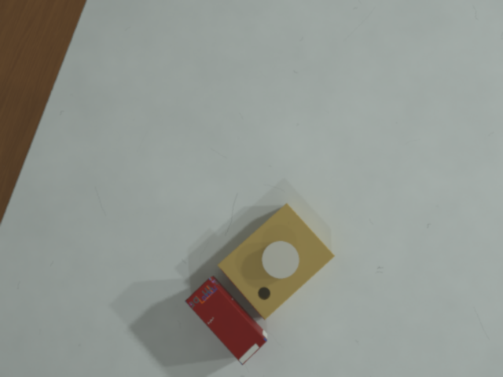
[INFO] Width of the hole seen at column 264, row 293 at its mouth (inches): 0.4
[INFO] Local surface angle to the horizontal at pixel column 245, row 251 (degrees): 0
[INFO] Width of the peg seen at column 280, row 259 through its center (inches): 1.1
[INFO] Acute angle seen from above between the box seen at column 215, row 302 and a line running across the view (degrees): 47
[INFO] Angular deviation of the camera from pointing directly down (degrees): 8
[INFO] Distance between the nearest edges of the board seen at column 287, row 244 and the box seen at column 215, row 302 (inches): 0.3
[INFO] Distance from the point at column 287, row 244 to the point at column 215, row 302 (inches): 2.6
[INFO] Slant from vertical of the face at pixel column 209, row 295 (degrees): 90
